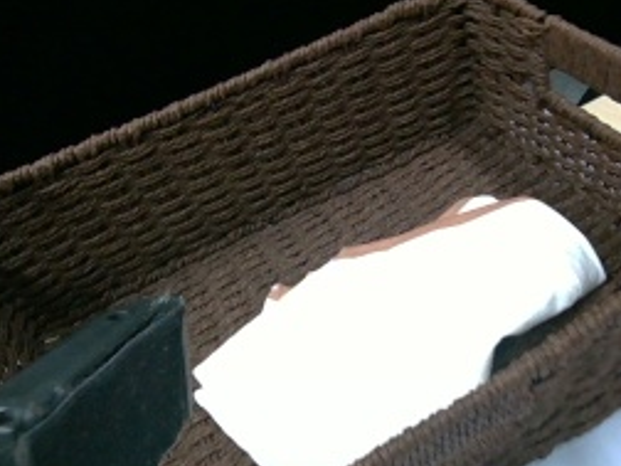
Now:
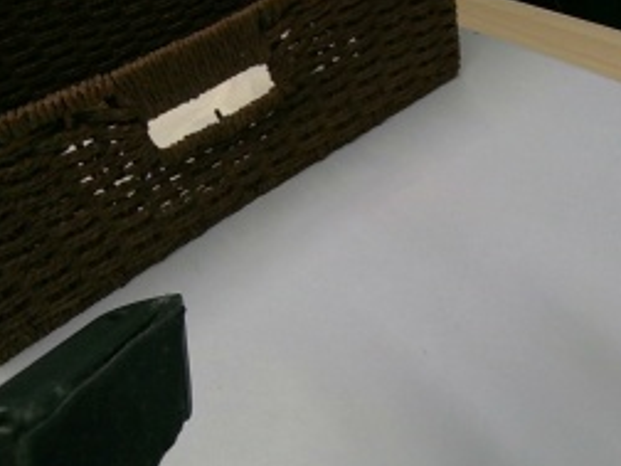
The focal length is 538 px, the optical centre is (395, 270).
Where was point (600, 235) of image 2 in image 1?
out of view
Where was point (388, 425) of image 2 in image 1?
out of view
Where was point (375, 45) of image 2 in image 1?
out of view
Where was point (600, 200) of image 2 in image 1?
out of view
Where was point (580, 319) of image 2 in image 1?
out of view
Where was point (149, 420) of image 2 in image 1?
on the gripper
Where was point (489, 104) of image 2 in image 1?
out of view
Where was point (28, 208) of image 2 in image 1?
out of view
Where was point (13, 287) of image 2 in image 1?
out of view
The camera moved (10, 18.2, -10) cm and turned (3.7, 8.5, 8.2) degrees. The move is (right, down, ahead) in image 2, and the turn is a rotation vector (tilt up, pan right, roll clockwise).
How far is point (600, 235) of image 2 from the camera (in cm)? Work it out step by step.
Match in image 1: out of view, so can't triangulate
Depth by eye ~ 29.0 cm
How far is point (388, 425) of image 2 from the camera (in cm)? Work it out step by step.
Match in image 1: out of view, so can't triangulate
Depth by eye ~ 24.1 cm
